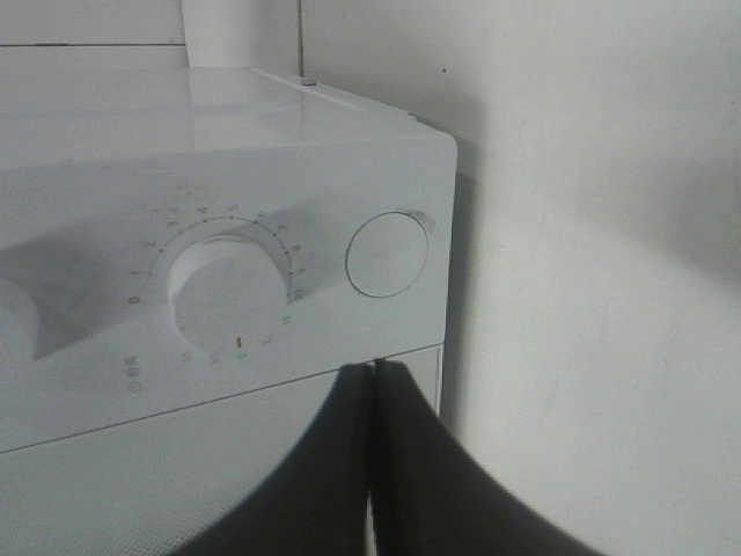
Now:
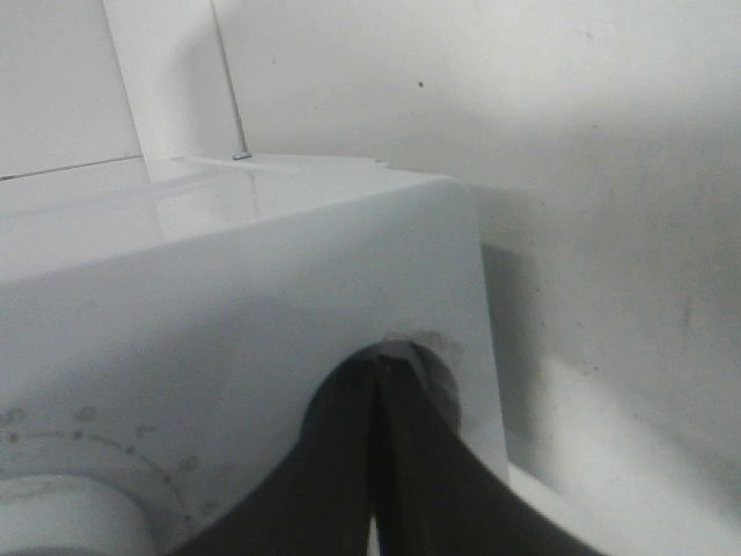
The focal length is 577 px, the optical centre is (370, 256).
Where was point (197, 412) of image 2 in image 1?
[307, 225]
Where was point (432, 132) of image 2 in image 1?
[443, 100]
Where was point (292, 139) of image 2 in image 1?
[345, 75]
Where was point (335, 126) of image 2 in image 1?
[381, 77]
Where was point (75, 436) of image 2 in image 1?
[258, 223]
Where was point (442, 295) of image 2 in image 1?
[430, 194]
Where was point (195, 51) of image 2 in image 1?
out of view
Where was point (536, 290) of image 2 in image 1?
[482, 202]
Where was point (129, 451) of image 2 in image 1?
[277, 235]
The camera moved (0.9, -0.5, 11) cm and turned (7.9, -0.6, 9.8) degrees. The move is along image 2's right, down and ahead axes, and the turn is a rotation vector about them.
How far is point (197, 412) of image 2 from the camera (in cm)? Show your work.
Same point in image 1: (307, 225)
Lens distortion: small
With the camera's turn undone = (307, 225) rotated by (-7.9, 0.6, -9.8) degrees = (315, 315)
Parallax in x = 315 - 197 = 118 px
Pixels from centre = 315 - 370 = -55 px
Depth = (focal length * move right - pixels from centre * move ahead) / parallax = (577 * 0.9 - (-55) * 11) / 118 = (519.3 - (-605)) / 118 = 1124.3 / 118 = 9.5 cm
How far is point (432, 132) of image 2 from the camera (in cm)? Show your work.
Same point in image 1: (443, 100)
Lens distortion: small
With the camera's turn undone = (443, 100) rotated by (-7.9, 0.6, -9.8) degrees = (427, 172)
Parallax in y = 172 - 132 = 40 px
Pixels from centre = 172 - 256 = -84 px
Depth = (focal length * move down - pixels from centre * move ahead) / parallax = (577 * (-0.5) - (-84) * 11) / 40 = (-288.5 - (-924)) / 40 = 635.5 / 40 = 15.9 cm
